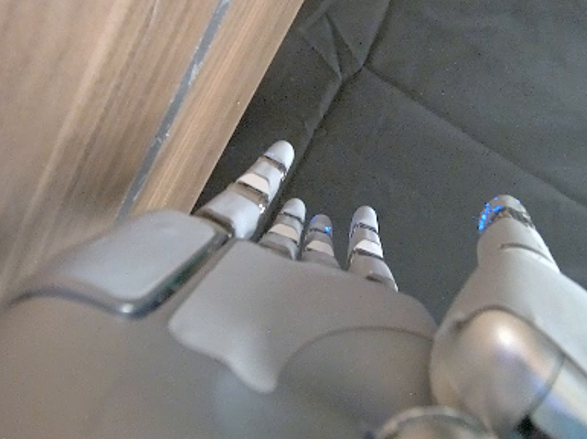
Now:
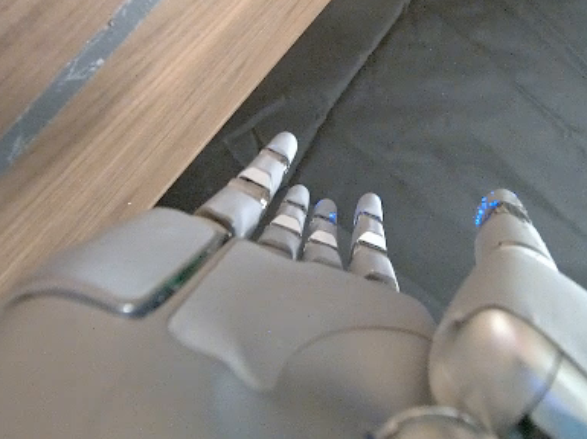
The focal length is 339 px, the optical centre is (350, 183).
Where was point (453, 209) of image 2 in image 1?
[532, 72]
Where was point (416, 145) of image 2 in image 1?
[495, 6]
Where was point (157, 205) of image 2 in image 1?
[249, 101]
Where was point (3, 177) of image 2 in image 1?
[185, 99]
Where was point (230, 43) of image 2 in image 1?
out of view
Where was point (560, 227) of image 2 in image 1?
out of view
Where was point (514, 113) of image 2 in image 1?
out of view
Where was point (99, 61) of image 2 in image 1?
out of view
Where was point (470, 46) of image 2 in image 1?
out of view
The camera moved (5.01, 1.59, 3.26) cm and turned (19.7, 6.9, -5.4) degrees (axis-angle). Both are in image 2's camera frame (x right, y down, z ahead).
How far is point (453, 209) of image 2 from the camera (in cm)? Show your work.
In image 1: (532, 72)
Lens distortion: small, but non-square pixels can throw off triangulation
Estimated depth ≈ 48.4 cm
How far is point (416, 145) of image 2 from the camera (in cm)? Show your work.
In image 1: (495, 6)
Lens distortion: small, but non-square pixels can throw off triangulation
Estimated depth ≈ 47.2 cm
